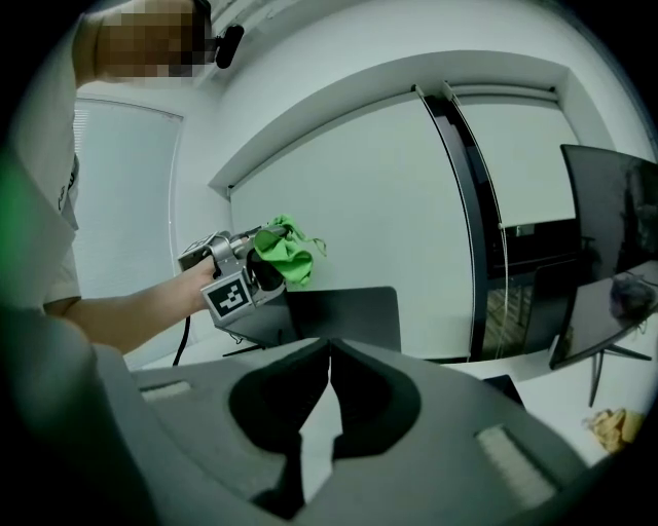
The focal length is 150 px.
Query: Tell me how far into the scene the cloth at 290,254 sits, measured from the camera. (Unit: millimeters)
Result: 246 millimeters
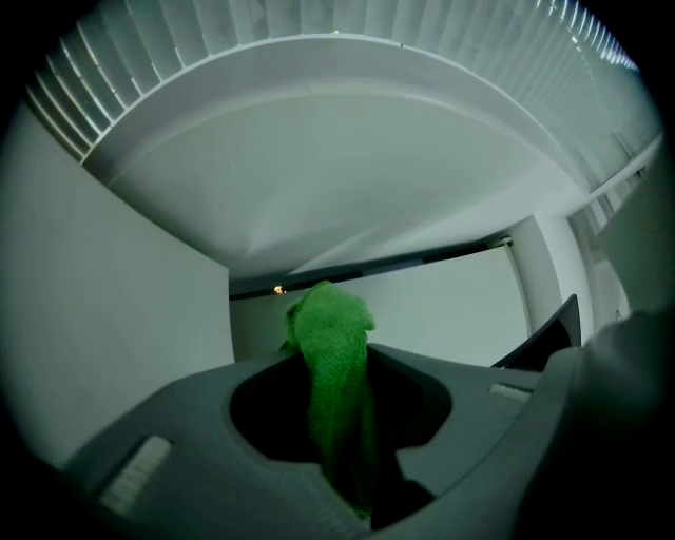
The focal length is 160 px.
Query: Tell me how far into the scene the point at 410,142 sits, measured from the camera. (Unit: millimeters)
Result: 133 millimeters
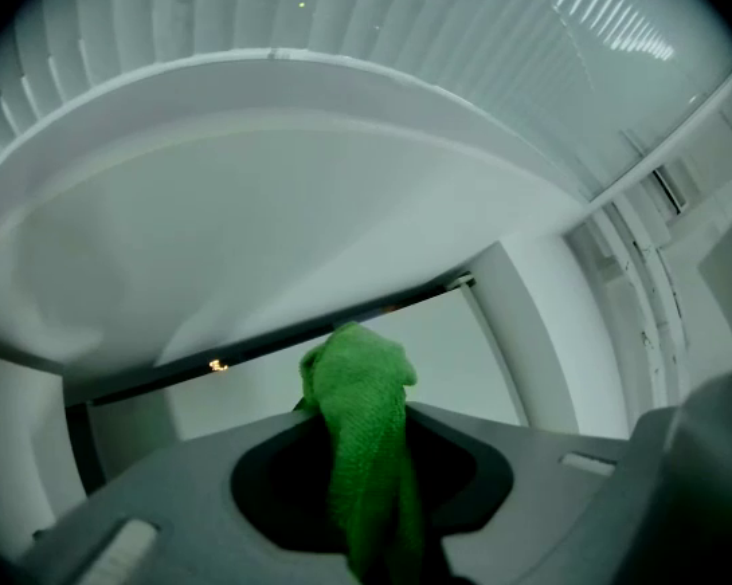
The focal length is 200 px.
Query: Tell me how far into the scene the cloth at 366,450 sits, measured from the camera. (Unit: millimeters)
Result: 70 millimeters
